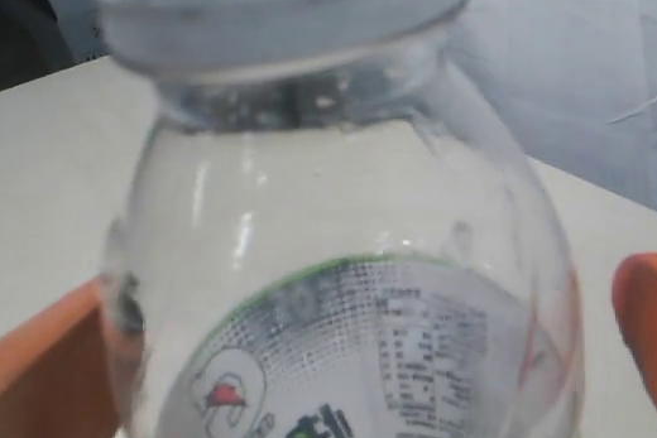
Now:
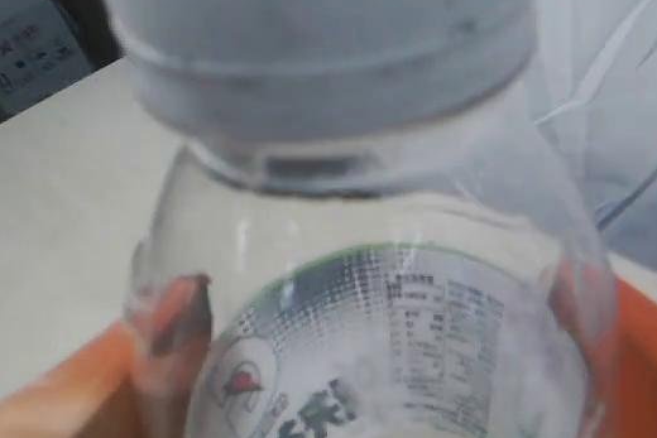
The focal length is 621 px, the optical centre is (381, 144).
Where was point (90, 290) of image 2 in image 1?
[104, 206]
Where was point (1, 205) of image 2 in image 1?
[43, 122]
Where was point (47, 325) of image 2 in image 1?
[49, 232]
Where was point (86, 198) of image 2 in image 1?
[127, 125]
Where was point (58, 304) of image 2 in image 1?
[67, 214]
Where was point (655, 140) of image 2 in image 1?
out of view
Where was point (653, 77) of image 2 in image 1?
out of view
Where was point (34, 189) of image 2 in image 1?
[79, 113]
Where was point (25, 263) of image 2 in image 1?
[48, 174]
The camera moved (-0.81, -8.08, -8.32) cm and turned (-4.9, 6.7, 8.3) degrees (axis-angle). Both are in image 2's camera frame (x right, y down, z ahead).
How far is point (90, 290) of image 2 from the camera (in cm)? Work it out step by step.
In image 1: (104, 206)
Lens distortion: small
With the camera's turn undone = (104, 206) rotated by (4.9, -6.7, -8.3) degrees = (24, 202)
Parallax in y = 202 - 290 = -88 px
Pixels from centre = 202 - 144 = 58 px
Depth = (focal length * move down - pixels from centre * move ahead) / parallax = (621 * (-8.08) - 58 * (-8.32)) / (-88) = (-5017.68 - (-482.56)) / (-88) = -4535.12 / (-88) = 51.5 cm
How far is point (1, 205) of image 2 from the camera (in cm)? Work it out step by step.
In image 1: (43, 122)
Lens distortion: small
With the camera's turn undone = (43, 122) rotated by (4.9, -6.7, -8.3) degrees = (-63, 124)
Parallax in y = 124 - 205 = -81 px
Pixels from centre = 124 - 144 = -20 px
Depth = (focal length * move down - pixels from centre * move ahead) / parallax = (621 * (-8.08) - (-20) * (-8.32)) / (-81) = (-5017.68 - 166.4) / (-81) = -5184.08 / (-81) = 64.0 cm
